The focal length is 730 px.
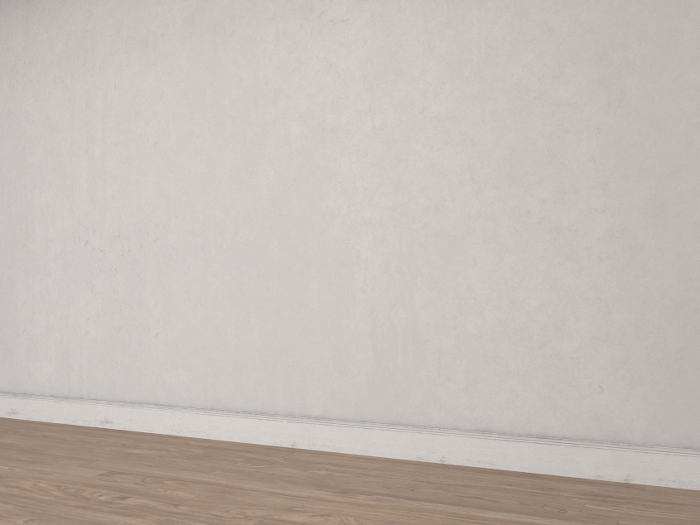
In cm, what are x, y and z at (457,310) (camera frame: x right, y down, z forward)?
(43, 19, 294)

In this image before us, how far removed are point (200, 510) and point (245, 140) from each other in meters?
1.75

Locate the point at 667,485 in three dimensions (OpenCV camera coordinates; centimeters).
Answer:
(111, 78, 254)

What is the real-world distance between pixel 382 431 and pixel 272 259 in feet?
3.01

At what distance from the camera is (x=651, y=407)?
2.60m

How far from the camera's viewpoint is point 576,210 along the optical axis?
2737 millimetres

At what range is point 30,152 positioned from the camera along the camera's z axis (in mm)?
4077

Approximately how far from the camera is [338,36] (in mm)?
3218

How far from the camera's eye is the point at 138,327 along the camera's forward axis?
145 inches

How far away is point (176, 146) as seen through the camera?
361 cm

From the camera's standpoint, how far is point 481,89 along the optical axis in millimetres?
2918

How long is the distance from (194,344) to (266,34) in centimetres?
149

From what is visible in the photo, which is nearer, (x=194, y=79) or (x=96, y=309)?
(x=194, y=79)

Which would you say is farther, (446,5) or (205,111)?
(205,111)

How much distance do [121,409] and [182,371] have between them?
0.43m

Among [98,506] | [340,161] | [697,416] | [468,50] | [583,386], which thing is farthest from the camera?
[340,161]

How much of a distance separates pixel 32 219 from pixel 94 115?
2.28 ft

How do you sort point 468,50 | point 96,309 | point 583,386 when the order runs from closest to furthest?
point 583,386
point 468,50
point 96,309

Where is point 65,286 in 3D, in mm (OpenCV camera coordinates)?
(-1525, 131, 3931)

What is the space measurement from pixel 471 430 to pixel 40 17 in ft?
10.5

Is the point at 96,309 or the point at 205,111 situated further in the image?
the point at 96,309

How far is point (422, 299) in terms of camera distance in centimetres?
300

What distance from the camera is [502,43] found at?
2887mm
